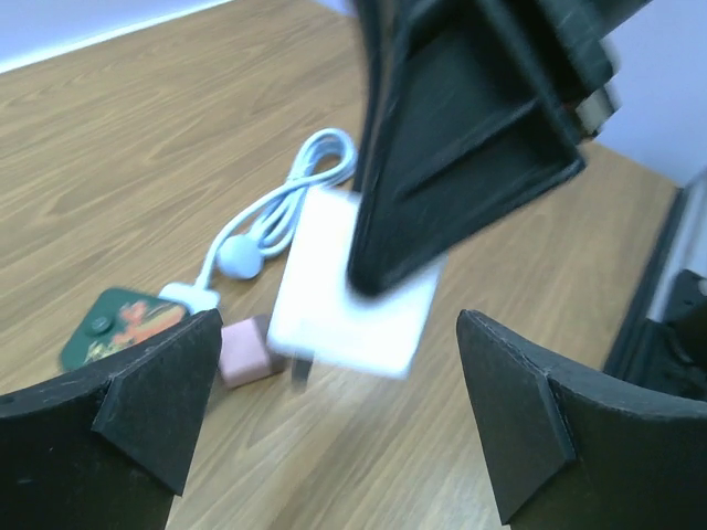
Q1. What's the distance to pixel x=377, y=300 from the camera position? Report lengths in cm.
A1. Depth: 14.7 cm.

Q2. Let me know the depth of pixel x=408, y=383. Report lengths in cm.
A2. It's about 33.8 cm away.

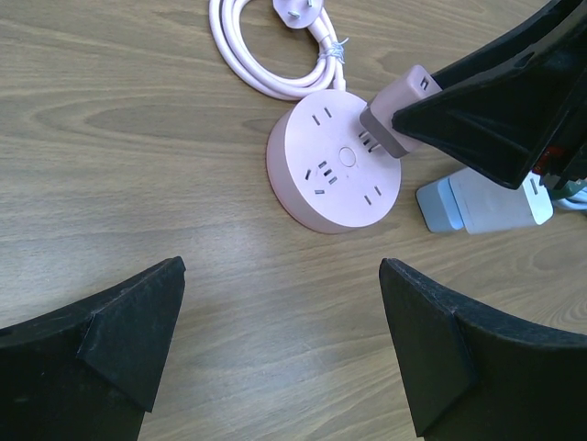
Q3. What's the distance to pixel x=47, y=273 from the camera position? Report lengths in cm.
A3. Depth: 18.0 cm.

Q4. Let me know the depth of pixel x=159, y=83. Report lengths in cm.
A4. It's about 22.4 cm away.

